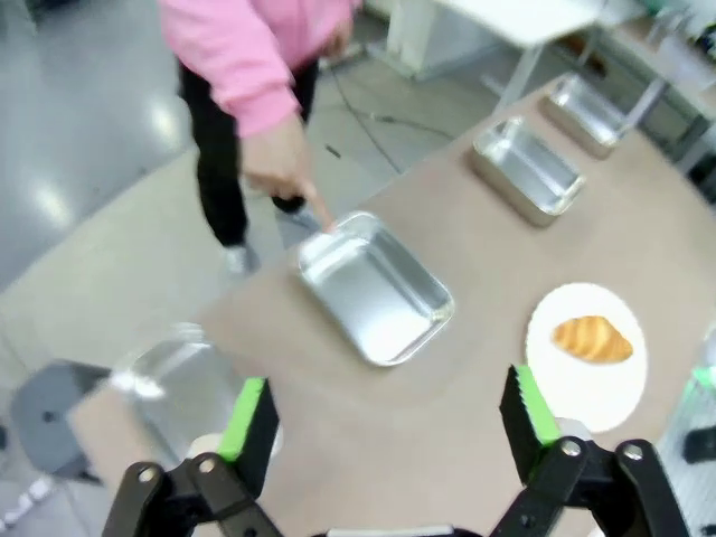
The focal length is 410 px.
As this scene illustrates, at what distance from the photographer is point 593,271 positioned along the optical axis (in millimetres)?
588

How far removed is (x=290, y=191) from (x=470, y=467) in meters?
0.415

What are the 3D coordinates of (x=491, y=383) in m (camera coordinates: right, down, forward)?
(0.175, 0.142, 0.500)

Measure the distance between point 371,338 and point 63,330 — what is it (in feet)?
4.878

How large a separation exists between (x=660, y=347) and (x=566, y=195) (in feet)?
1.022

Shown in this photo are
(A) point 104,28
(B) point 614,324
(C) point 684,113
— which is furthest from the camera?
(C) point 684,113

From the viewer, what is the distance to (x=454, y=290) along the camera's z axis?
0.551 m

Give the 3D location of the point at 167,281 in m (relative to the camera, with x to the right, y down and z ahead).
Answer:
(-0.751, 0.027, 1.479)

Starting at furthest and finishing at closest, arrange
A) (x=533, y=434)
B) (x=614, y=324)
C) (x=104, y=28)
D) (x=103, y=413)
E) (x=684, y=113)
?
(x=684, y=113), (x=104, y=28), (x=614, y=324), (x=103, y=413), (x=533, y=434)

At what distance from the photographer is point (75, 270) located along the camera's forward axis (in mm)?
1456

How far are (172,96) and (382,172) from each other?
4.056 ft

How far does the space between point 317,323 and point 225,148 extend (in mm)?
659

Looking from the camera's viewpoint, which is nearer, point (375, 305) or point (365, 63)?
point (375, 305)

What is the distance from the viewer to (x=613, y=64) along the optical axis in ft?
7.732

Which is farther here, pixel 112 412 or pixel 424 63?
pixel 424 63

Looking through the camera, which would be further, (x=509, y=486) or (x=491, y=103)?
(x=491, y=103)

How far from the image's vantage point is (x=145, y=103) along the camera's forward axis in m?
1.881

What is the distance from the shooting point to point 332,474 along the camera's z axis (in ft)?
1.433

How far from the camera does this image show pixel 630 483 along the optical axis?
0.241ft

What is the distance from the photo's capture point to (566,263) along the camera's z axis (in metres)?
0.589

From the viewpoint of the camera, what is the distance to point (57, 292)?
1.404 metres

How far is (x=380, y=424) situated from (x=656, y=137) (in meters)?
2.738

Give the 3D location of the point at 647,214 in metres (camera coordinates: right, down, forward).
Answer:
(0.575, -0.120, 0.658)
